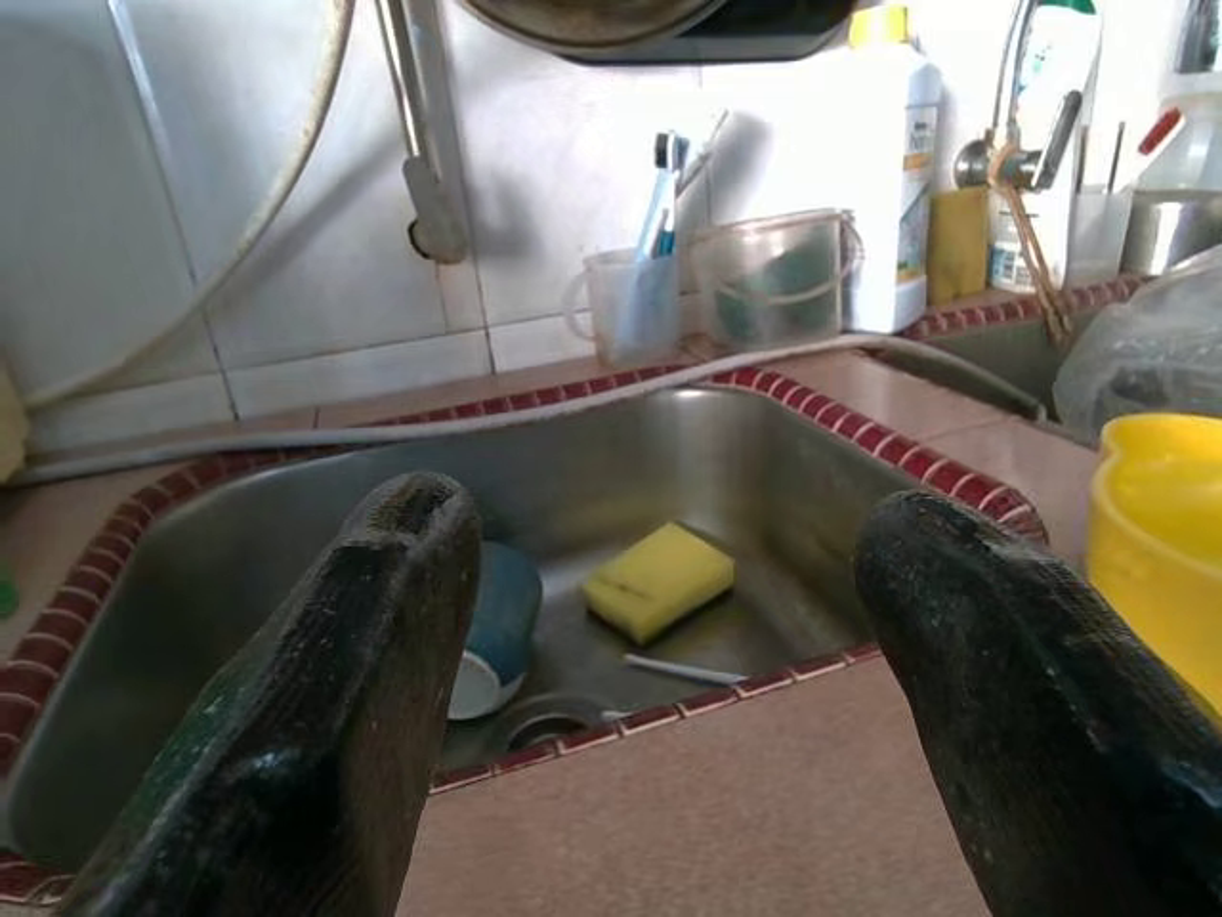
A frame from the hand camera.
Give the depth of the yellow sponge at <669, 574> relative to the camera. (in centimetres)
53.6 centimetres

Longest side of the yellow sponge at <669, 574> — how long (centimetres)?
9.3 centimetres

